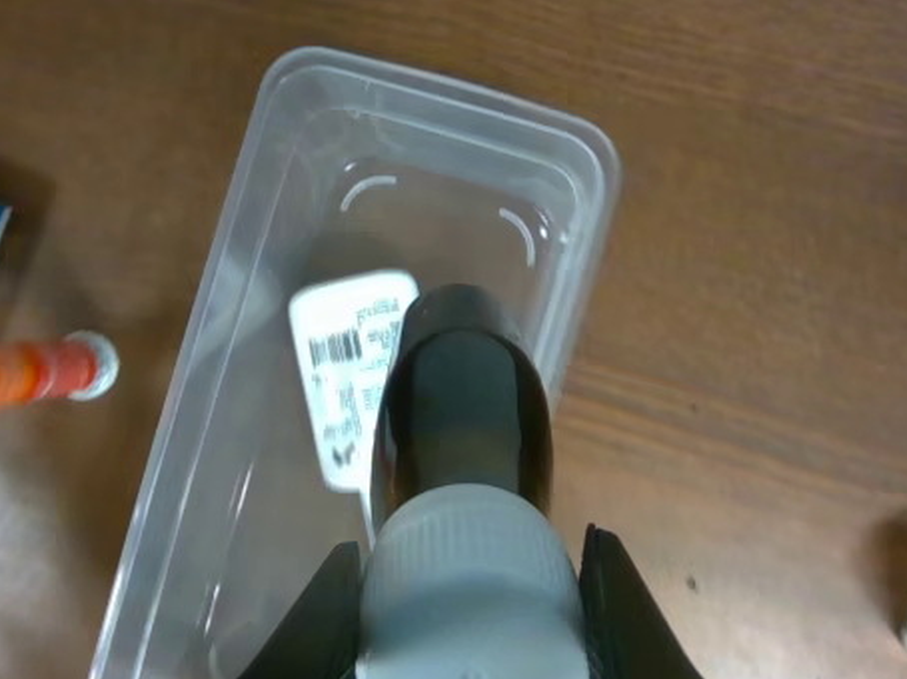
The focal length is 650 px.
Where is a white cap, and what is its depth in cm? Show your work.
Pixel: (472, 600)
Edges: (364, 592), (578, 592)
Span in pixels = 578 - 364 = 214 px
Actual span ≈ 2.5 cm
Depth = focal length × actual span / span in pixels = 650 × 2.5 / 214 = 7.6 cm
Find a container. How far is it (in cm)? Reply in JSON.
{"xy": [410, 172], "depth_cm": 32.9}
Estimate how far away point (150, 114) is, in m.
0.339
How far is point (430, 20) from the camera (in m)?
0.329
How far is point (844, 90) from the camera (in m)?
0.315
